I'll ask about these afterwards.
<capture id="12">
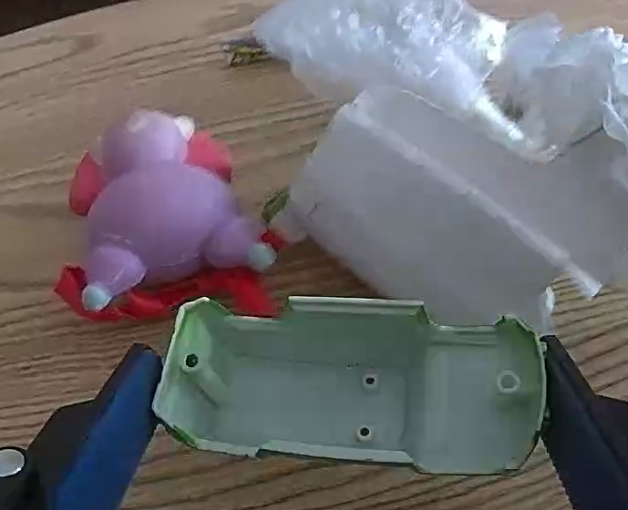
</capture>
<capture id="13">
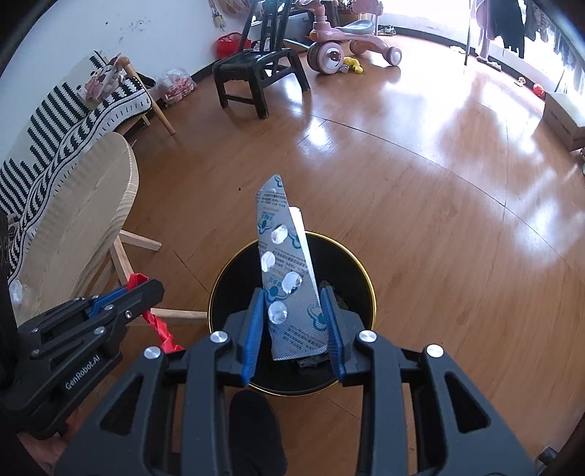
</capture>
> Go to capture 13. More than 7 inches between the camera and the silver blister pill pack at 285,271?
no
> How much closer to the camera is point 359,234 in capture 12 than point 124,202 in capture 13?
1.2 inches
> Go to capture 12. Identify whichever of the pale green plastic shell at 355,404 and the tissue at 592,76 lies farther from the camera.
the tissue
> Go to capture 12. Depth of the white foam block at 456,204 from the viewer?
6.1 inches
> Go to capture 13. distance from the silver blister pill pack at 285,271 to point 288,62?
48.2 inches
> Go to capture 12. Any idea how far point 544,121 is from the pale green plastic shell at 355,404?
4.1 inches
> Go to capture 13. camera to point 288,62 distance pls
35.6 inches
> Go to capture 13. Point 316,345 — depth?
3.8 inches
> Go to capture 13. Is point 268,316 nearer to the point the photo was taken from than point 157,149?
yes
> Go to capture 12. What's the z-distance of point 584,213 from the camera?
6.0 inches
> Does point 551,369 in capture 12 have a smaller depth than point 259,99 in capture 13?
yes
